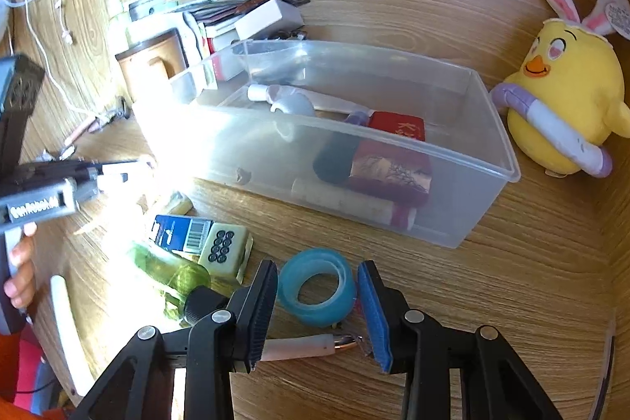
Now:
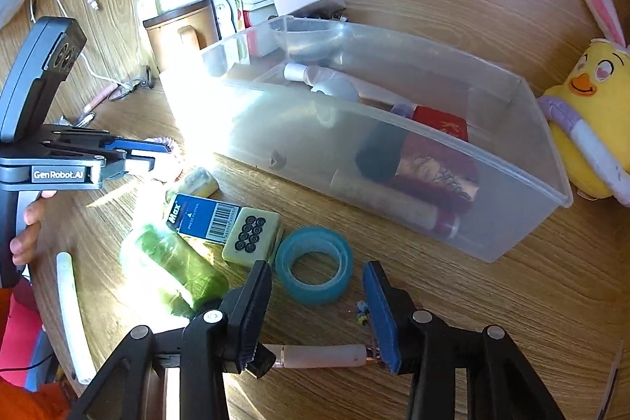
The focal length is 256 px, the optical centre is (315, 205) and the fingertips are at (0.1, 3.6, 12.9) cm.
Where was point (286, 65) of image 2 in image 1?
[249, 87]
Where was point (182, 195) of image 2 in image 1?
[160, 215]
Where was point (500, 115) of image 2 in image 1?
[456, 109]
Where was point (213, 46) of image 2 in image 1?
[181, 74]
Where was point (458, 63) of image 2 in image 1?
[411, 65]
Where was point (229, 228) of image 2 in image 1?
[203, 241]
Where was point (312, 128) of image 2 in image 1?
[274, 143]
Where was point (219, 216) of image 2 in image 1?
[194, 230]
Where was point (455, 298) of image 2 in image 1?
[421, 286]
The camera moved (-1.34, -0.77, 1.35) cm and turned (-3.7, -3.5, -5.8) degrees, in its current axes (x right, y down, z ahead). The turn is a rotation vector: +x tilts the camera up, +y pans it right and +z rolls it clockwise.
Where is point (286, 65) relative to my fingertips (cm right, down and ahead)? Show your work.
Same point in image 1: (249, 87)
Lens distortion: too large to triangulate
Estimated depth ~ 24.9 cm
Right of the camera ~ -3.2 cm
Down from the camera ~ -15.3 cm
Offset = (right, down, depth) - fingertips = (-3.2, -15.3, 24.9) - (0.1, 3.6, 12.9) = (-3.3, -18.9, 12.0) cm
Between the fingers? no
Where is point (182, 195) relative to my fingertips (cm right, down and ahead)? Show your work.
Same point in image 1: (160, 215)
Lens distortion: too large to triangulate
Estimated depth ~ 15.2 cm
Right of the camera ~ -8.8 cm
Down from the camera ~ -0.7 cm
Offset = (right, down, depth) - fingertips = (-8.8, -0.7, 15.2) - (0.1, 3.6, 12.9) = (-8.9, -4.3, 2.3) cm
Between the fingers? no
